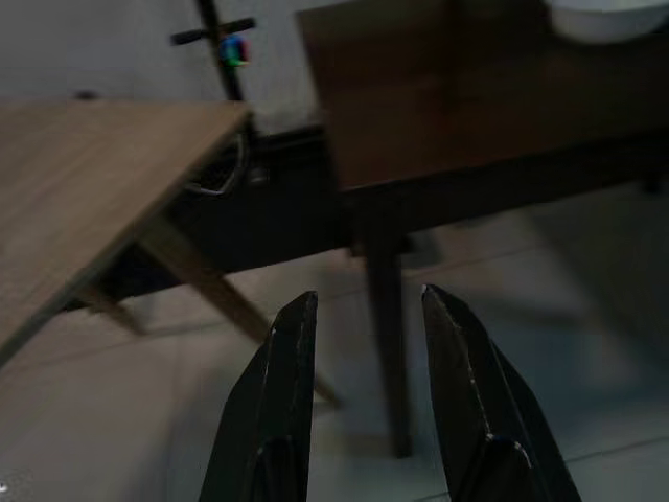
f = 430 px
Operator: How far away from the viewer does the point at column 87, row 271 sit in inches? Number only.
Robot: 13.5
Operator: Farther one, the point at column 632, row 381 or the point at column 46, row 189?
Robot: point at column 632, row 381
Operator: What's the straight distance from the point at column 632, row 381 over to the point at column 375, row 435 in inches? Number only.
Robot: 19.6
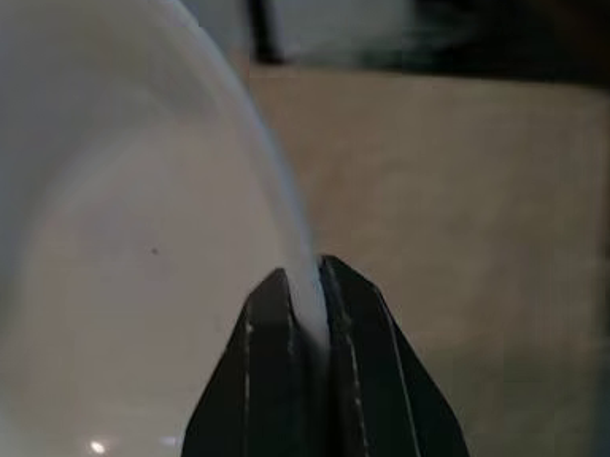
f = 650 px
Operator: How far away from the viewer does the point at column 443, row 449 sit in inches? Number only.
Robot: 2.8
Operator: Farther one, the point at column 57, row 435 or the point at column 137, row 246?
Robot: point at column 57, row 435
Operator: What's the straight distance from the point at column 285, row 291 over to the point at column 575, row 408 in inches? Number only.
Robot: 9.1
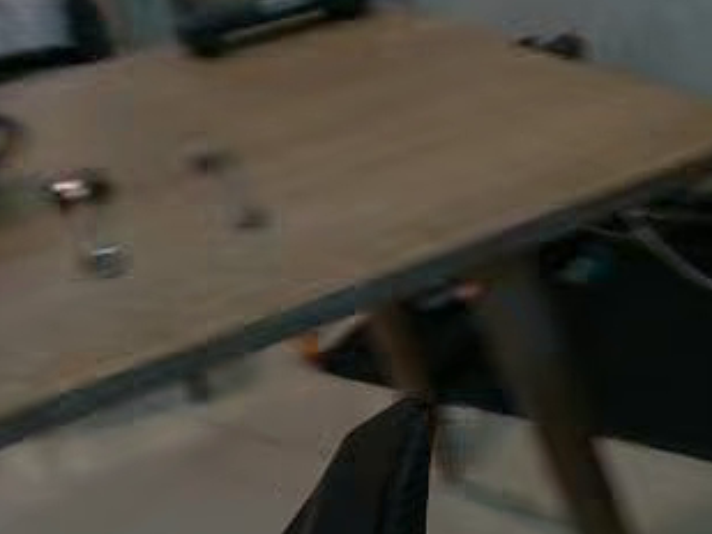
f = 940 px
Operator: How far away from the viewer does the point at column 687, row 182 sit in inches? Number only.
Robot: 19.4
Operator: Farther one, the point at column 374, row 288 or the point at column 491, row 164?
Robot: point at column 491, row 164
Operator: What's the straight distance from the point at column 676, row 153 over to the point at column 687, row 182 in inches? Number only.
Robot: 0.7
